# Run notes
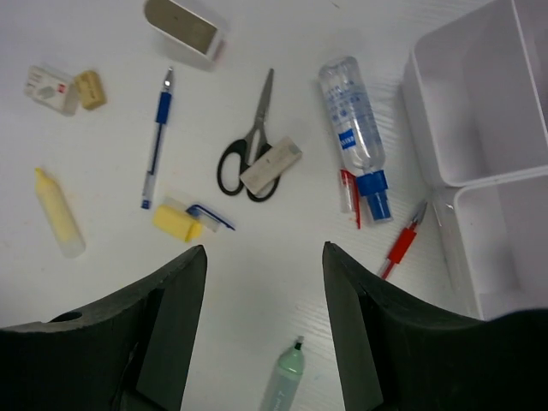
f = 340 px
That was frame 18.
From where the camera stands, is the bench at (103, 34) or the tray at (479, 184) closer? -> The tray
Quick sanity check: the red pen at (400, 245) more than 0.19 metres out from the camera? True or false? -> True
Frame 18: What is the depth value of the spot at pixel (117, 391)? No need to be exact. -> About 0.07 metres
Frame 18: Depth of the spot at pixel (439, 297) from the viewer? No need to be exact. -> About 0.27 metres
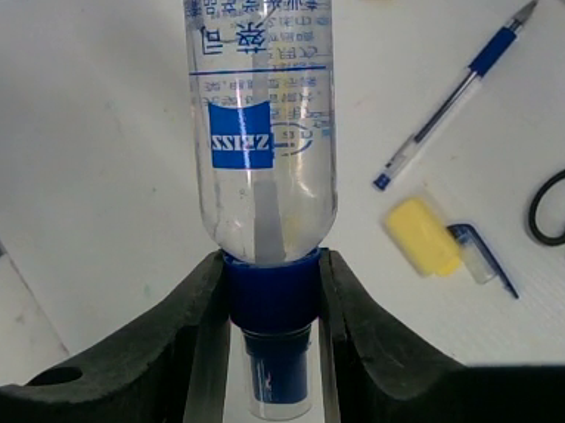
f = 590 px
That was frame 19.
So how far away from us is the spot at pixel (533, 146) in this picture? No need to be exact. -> About 0.31 metres
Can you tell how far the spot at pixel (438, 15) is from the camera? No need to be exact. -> About 0.33 metres
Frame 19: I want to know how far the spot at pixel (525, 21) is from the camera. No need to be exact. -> About 0.31 metres
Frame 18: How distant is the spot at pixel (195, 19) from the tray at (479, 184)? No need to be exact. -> About 0.24 metres
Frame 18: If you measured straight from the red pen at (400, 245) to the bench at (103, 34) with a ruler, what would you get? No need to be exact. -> About 0.34 metres
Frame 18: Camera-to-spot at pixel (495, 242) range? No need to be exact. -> About 0.25 metres
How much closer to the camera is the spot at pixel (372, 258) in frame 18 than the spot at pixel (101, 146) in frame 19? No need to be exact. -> 0.13 metres
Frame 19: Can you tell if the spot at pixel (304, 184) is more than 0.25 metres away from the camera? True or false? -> False
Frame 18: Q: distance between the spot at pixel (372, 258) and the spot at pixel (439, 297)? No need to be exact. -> About 0.06 metres
